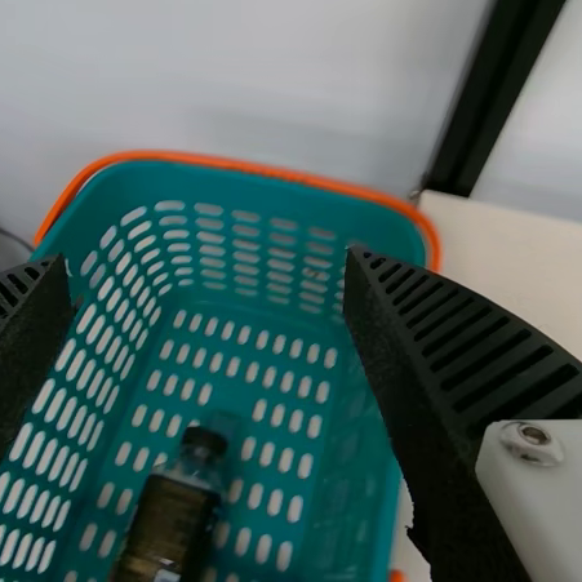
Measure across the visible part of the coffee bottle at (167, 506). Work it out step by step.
Actual size: about 5.9 cm
Edges: (141, 497), (214, 523)
Size in pixels = sqrt((214 - 141)^2 + (523 - 497)^2) = 77 px
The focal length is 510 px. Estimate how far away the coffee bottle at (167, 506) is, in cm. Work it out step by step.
Depth = focal length * actual size / size in pixels = 510 * 5.9 / 77 = 39.1 cm
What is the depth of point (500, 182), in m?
0.46
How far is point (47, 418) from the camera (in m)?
0.38
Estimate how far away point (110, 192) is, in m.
0.42
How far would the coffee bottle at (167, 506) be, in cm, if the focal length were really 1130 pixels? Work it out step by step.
Depth = focal length * actual size / size in pixels = 1130 * 5.9 / 77 = 86.6 cm
